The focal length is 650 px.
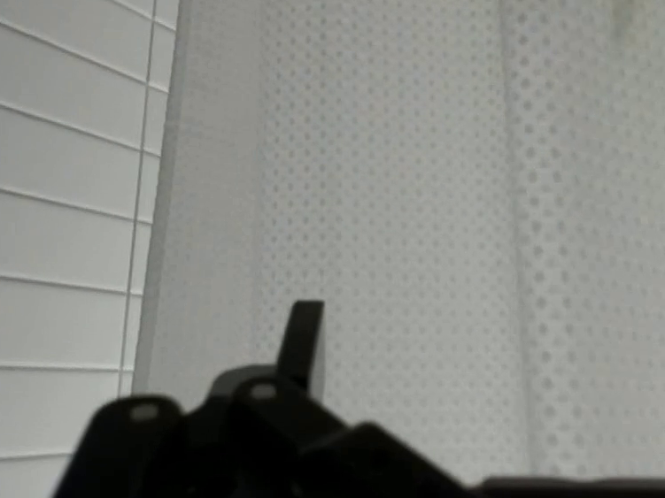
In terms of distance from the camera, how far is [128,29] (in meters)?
0.679

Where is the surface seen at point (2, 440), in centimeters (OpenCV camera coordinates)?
(-27.2, 15.9, 56.1)

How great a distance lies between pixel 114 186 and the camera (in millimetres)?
649

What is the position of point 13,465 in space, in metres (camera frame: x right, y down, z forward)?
(-0.267, 0.183, 0.570)

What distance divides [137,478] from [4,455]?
1.793ft

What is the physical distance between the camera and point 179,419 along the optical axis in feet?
0.355

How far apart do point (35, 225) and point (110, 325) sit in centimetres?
11.6

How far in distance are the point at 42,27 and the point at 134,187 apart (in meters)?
0.162

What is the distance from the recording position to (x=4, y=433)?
0.563 m

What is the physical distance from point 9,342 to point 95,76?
260 millimetres

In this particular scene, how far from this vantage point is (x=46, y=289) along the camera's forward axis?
594 millimetres

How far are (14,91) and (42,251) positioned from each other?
140 mm

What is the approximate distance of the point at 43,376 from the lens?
1.930 feet

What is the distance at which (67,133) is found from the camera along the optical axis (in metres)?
0.618

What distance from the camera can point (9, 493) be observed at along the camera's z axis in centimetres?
56.5

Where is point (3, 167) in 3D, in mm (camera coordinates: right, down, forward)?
(-275, -68, 571)

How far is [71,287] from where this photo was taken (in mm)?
610
